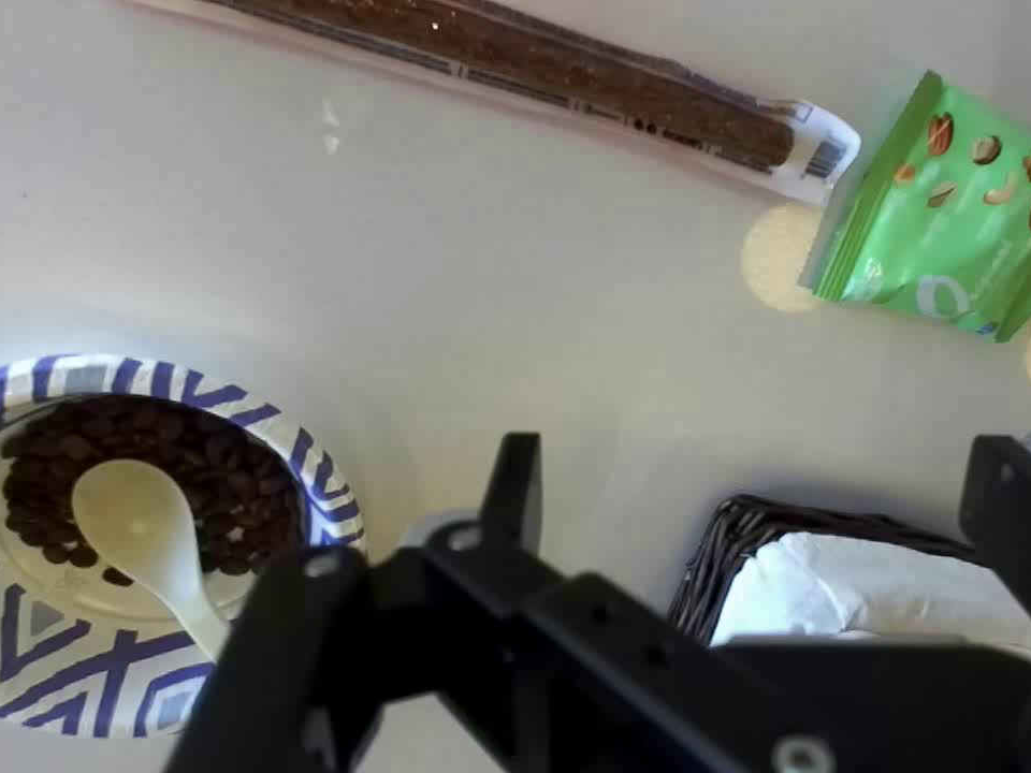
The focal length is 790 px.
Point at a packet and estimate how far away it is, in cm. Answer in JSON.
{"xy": [967, 229], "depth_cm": 30.9}
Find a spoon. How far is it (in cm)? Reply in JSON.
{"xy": [131, 508], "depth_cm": 28.1}
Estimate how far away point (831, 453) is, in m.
0.361
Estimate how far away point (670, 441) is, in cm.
33.8
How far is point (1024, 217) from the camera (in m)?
0.308
